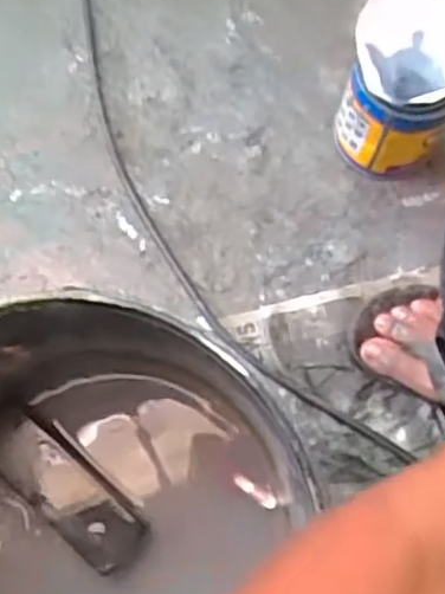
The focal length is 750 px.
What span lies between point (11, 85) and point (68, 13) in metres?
0.105

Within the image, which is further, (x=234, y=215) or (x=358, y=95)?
(x=234, y=215)

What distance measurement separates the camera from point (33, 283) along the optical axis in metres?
0.768

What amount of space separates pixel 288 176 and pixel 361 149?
8.0 cm

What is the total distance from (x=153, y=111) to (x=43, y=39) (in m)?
0.165

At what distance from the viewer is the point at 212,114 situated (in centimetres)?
79.3

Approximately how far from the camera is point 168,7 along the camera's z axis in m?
0.825

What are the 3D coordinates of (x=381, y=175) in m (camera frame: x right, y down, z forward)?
(0.164, -0.126, 0.771)

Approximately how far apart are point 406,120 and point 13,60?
45.6 centimetres

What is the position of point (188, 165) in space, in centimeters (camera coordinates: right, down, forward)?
(-3.6, -14.0, 78.8)

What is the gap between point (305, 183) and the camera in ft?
2.525

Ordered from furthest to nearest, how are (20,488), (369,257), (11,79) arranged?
(11,79)
(369,257)
(20,488)

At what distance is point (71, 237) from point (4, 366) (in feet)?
0.875

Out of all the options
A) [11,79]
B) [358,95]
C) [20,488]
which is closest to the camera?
[20,488]

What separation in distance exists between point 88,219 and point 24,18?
252 millimetres

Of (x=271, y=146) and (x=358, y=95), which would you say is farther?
(x=271, y=146)

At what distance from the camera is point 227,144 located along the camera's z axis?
78.9 cm

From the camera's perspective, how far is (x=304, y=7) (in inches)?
31.41

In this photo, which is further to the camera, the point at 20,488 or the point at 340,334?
the point at 340,334

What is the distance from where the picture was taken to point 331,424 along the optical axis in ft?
2.354

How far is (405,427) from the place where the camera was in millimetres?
712

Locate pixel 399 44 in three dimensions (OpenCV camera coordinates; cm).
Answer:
(15.8, -22.7, 66.6)

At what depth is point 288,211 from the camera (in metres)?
0.771
